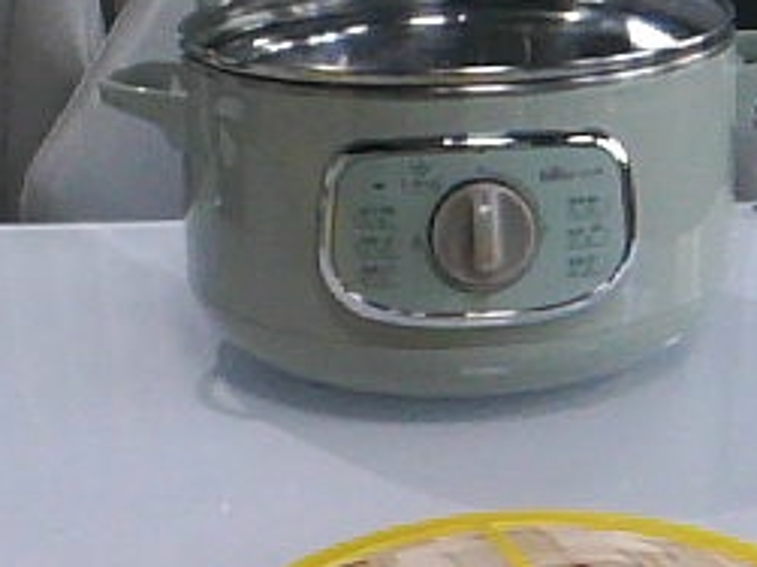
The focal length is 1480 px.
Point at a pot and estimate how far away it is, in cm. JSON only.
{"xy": [456, 146], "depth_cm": 54.8}
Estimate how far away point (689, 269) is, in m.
0.606
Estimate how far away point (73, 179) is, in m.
0.936
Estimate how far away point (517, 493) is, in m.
0.555
